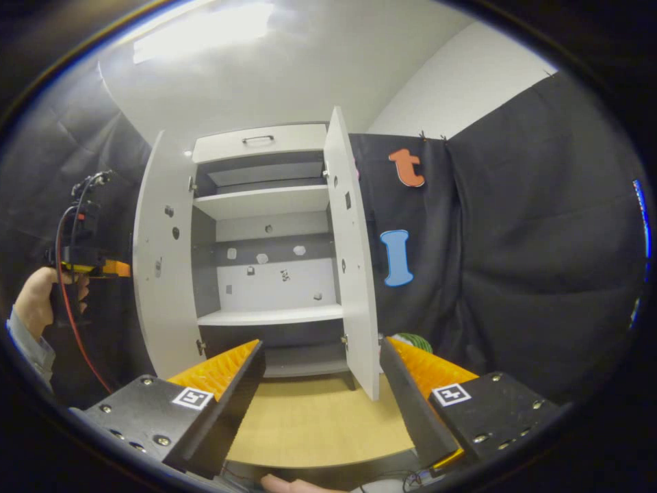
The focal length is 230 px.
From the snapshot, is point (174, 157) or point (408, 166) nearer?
point (174, 157)

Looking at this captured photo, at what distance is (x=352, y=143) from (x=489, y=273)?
114.1 cm

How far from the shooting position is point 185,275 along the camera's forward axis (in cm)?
59.1

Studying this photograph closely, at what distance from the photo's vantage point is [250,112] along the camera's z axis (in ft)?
6.35

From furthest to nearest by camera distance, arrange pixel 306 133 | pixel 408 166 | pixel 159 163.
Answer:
pixel 408 166 > pixel 306 133 > pixel 159 163

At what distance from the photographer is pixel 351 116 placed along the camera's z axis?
230.3 centimetres

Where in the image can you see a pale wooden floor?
(313,424)

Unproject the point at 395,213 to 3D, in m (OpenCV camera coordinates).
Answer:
(0.355, -0.196, 1.116)

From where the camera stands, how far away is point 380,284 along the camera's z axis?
1093 millimetres

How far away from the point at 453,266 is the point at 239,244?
3.744 feet

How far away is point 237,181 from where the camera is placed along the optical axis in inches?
35.60

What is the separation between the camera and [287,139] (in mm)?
728

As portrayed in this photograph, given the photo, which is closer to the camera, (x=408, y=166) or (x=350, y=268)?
(x=350, y=268)

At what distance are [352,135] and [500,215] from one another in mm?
1007

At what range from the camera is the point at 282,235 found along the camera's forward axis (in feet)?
3.25

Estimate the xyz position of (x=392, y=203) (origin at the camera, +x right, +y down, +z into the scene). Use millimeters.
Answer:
(343, -264, 1120)

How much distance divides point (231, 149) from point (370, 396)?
97.3cm

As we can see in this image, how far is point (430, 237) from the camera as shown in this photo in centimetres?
110.1
